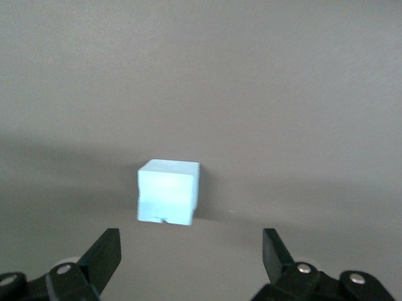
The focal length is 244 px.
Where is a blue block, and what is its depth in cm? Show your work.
Position in the image: (168, 191)
Endpoints: (165, 222), (169, 160)
Span in the image = sqrt((169 - 165)^2 + (222 - 160)^2) = 62 px
True span: about 7.4 cm
Distance from the camera = focal length * true span / span in the image = 244 * 7.4 / 62 = 29.1 cm
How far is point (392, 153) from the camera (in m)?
0.31
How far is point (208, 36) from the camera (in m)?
0.29
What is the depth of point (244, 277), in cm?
35.1
